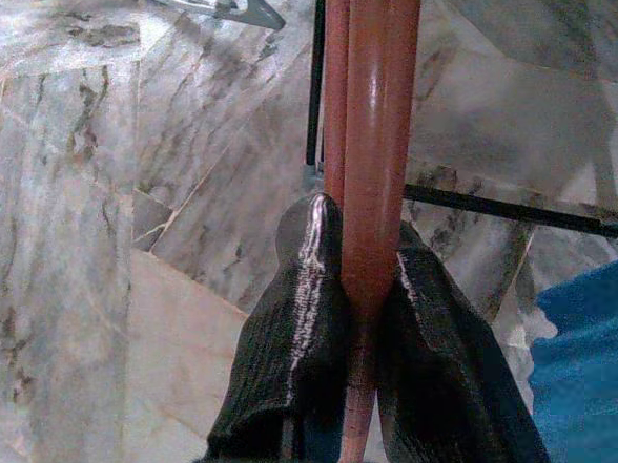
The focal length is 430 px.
How much more remote from the camera is point x=76, y=150 than point x=13, y=342 (mm)? Answer in a sentence.
Point x=76, y=150 sits deeper in the scene than point x=13, y=342, by 112 mm.

distance point x=53, y=12 and point x=76, y=150
Use mm. Answer in a sentence.
The segment joining point x=53, y=12 and point x=76, y=150 has a length of 364 mm.

what depth is point x=22, y=241 at
Use mm. Answer in a sentence.
In camera coordinates, point x=22, y=241 has a depth of 779 mm.

If I'm looking through this camera, how far away is point x=108, y=455 (mm)? Answer in a sentence.
Measured from the camera, point x=108, y=455 is 662 mm away.

Check whether point x=53, y=12 lies at a greater depth than point x=537, y=147. Yes or no?
Yes.

point x=574, y=82 further than 400 mm from cam
Yes or no?
Yes.

